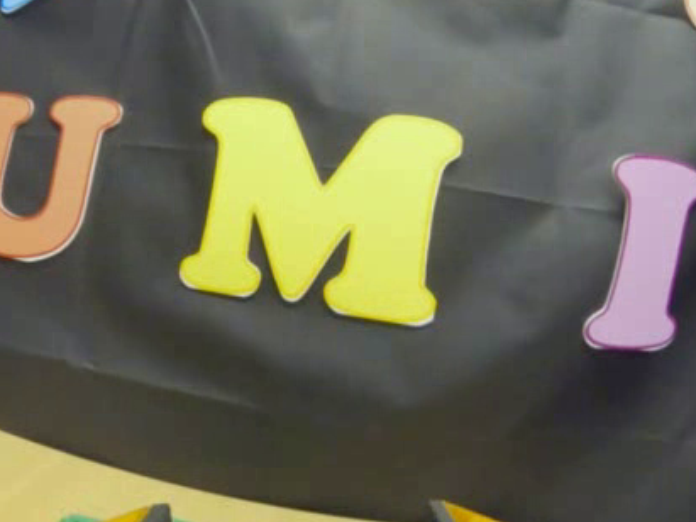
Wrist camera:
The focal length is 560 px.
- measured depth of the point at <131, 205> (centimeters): 72
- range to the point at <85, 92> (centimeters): 71
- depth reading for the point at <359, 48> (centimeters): 70
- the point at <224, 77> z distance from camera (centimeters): 71
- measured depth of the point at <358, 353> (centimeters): 71
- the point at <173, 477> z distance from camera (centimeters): 76
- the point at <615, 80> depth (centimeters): 68
